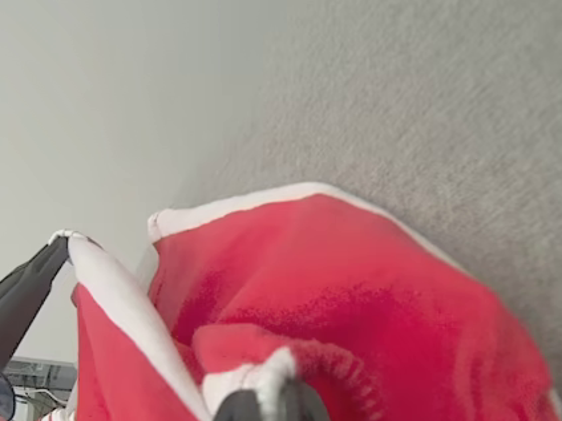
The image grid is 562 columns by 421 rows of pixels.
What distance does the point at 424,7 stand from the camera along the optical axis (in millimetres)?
228

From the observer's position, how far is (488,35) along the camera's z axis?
0.189 meters

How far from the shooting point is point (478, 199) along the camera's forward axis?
0.167 meters

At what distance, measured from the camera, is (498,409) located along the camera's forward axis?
0.366 feet

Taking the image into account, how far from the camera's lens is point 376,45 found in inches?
9.85

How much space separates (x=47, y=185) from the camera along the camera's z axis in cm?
74.9

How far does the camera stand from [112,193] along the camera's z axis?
76.4 cm

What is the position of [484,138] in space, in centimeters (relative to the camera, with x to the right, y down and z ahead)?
(5.1, -1.7, 17.4)

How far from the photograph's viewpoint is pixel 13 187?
0.750 metres

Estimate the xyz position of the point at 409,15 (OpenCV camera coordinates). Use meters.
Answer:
(0.042, -0.063, 0.235)

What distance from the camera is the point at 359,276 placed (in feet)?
0.516

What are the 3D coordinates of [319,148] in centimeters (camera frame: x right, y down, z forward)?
(1.5, -2.3, 26.8)

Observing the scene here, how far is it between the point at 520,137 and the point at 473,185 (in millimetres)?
16

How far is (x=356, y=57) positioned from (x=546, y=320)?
15.6 cm

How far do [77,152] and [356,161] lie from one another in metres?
0.554
